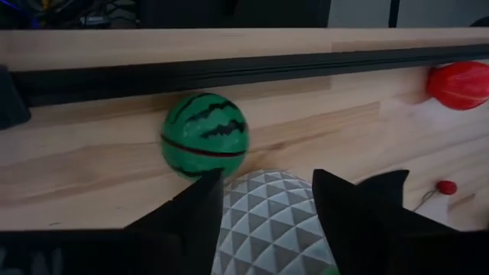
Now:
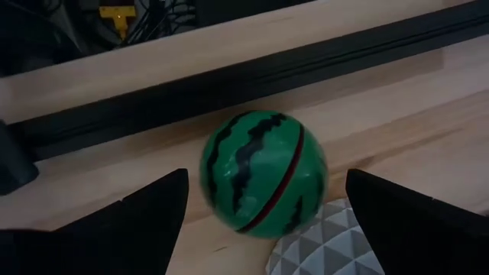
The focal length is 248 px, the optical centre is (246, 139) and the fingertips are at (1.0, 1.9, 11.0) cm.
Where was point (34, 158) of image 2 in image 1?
[29, 104]
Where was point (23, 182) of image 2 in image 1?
[15, 121]
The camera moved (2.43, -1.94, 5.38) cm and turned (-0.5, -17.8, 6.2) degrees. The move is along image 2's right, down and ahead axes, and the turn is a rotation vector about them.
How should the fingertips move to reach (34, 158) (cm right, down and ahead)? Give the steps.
Match in image 1: (29, 104)
Lens distortion: small
With the camera's turn undone = (29, 104) rotated by (0.5, 17.8, -6.2) degrees = (137, 124)
Shift in x = 137 − 34 = 103 px
Pixels from centre = 137 − 246 = -109 px
Depth = (focal length × move right − pixels from centre × move ahead) ÷ shift = (248 × 2.43 − (-109) × 5.38) ÷ 103 = (602.64 − (-586.42)) ÷ 103 = 1189.06 ÷ 103 = 11.5 cm
Right of the camera = (x − centre x) × depth ÷ focal length = (34 − 246) × 11.5 ÷ 248 = -9.8 cm
Down from the camera = (y − centre y) × depth ÷ focal length = (158 − 139) × 11.5 ÷ 248 = 0.9 cm
From the fingertips = (right, down, depth) − fingertips = (-9.8, 0.9, 11.5) − (1.0, 1.9, 11.0) = (-10.8, -1.0, 0.5) cm
If I closed now, would that point be between the fingertips? no
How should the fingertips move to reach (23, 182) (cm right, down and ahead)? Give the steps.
Match in image 1: (15, 121)
Lens distortion: small
With the camera's turn undone = (15, 121) rotated by (0.5, 17.8, -6.2) degrees = (129, 139)
Shift in x = 129 − 23 = 106 px
Pixels from centre = 129 − 246 = -117 px
Depth = (focal length × move right − pixels from centre × move ahead) ÷ shift = (248 × 2.43 − (-117) × 5.38) ÷ 106 = (602.64 − (-629.46)) ÷ 106 = 1232.1 ÷ 106 = 11.6 cm
Right of the camera ≈ -10.6 cm
Down from the camera ≈ 2.0 cm
From the fingertips = (right, down, depth) − fingertips = (-10.6, 2.0, 11.6) − (1.0, 1.9, 11.0) = (-11.6, 0.1, 0.6) cm
If I closed now, would that point be between the fingertips? no
